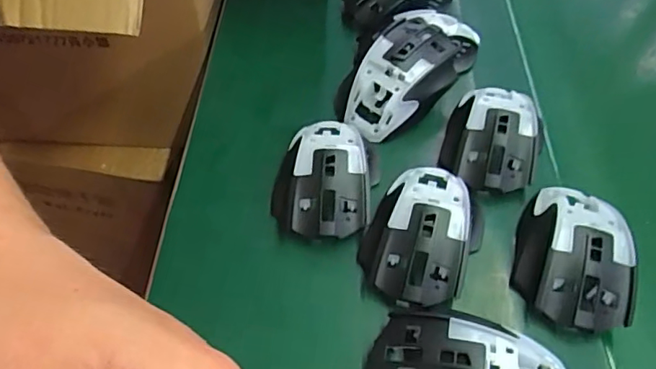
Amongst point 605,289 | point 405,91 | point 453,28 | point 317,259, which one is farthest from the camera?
point 453,28

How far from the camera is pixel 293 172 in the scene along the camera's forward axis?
39.3 cm

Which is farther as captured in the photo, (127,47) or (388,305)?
(127,47)

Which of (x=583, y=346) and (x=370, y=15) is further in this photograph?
(x=370, y=15)

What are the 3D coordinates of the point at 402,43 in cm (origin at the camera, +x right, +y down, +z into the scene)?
(6.1, -11.5, 43.8)

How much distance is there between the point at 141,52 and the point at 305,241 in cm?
32.1

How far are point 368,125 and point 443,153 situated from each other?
0.215ft

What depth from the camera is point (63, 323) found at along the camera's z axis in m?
0.134

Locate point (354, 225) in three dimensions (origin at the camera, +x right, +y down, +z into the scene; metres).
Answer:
(0.019, 0.029, 0.384)

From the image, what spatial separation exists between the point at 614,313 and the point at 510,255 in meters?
0.071

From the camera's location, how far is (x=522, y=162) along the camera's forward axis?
40.1cm

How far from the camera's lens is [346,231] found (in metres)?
0.382

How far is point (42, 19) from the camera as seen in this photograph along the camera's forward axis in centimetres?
39.2

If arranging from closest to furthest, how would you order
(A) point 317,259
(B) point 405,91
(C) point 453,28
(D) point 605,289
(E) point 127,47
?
(D) point 605,289 < (A) point 317,259 < (B) point 405,91 < (C) point 453,28 < (E) point 127,47

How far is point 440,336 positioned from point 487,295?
0.216 feet

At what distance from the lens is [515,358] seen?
0.307 m

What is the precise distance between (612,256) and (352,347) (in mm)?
177

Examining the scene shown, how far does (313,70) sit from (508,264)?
248 mm

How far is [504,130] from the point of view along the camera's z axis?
0.402 metres

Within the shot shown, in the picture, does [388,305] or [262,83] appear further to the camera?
[262,83]

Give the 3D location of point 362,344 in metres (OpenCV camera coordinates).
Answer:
(0.023, 0.106, 0.354)

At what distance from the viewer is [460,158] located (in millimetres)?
415

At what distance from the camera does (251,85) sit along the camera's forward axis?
19.63 inches
